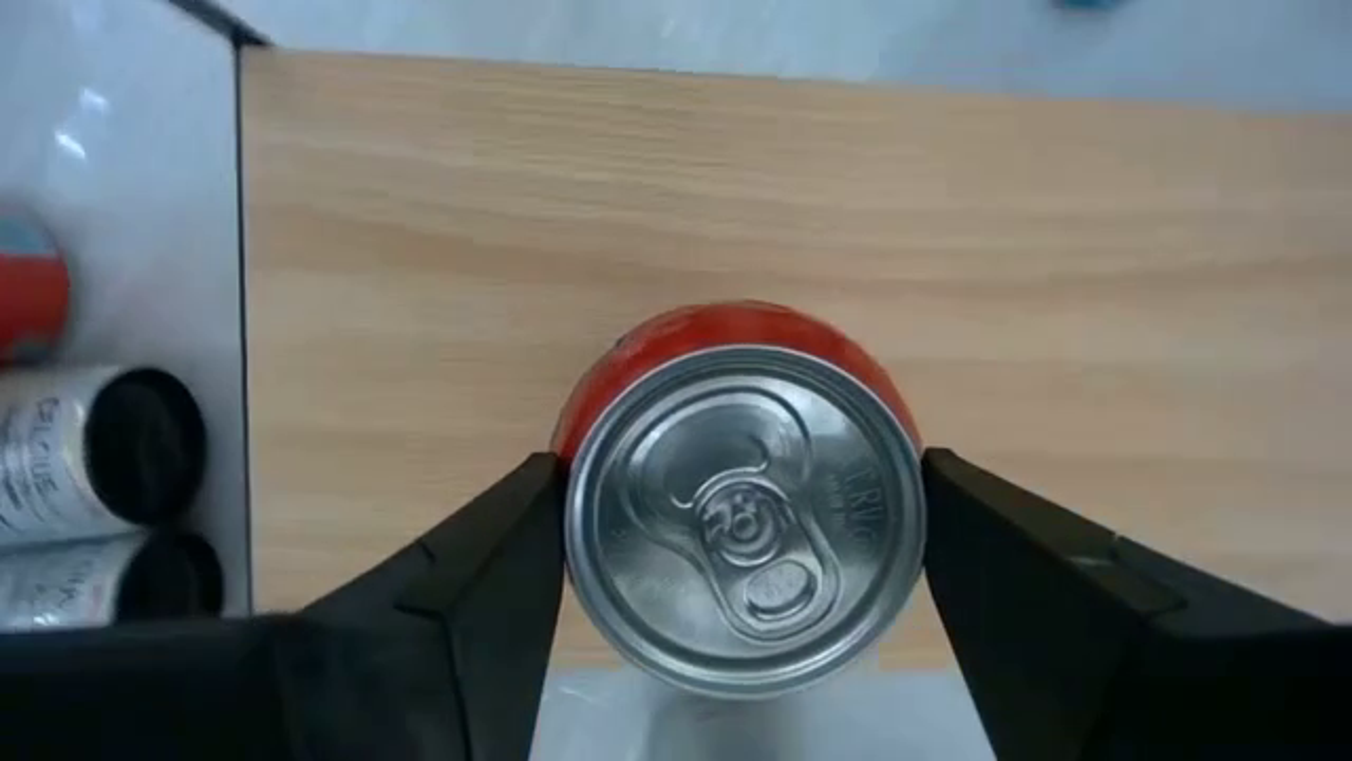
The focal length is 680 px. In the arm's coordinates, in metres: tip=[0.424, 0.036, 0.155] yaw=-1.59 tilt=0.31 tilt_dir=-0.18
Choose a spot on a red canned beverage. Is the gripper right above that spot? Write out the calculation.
Red canned beverage: pixel (744, 518)
Where the gripper would land: (742, 497)
Gap right in the picture ≈ -0.001 m
Gap up in the picture ≈ -0.001 m
Picture right, in the arm's axes = (cos(yaw), sin(yaw)) = (cos(-1.59), sin(-1.59)) = (-0.019, -1.000)
Picture up, in the arm's axes = (-sin(yaw), cos(yaw)) = (1.000, -0.019)
Move = gap right × picture right + gap up × picture up = -0.001 × (-0.019, -1.000) + (-0.001) × (1.000, -0.019) = (-0.001, 0.001) m
Target = tip + move = (0.424, 0.036) + (-0.001, 0.001) = (0.423, 0.037) m
Distance to move = √((-0.001)² + 0.001²) = 0.001 m
Lined up (within 0.02 m)? 0.001 < 0.02, so yes
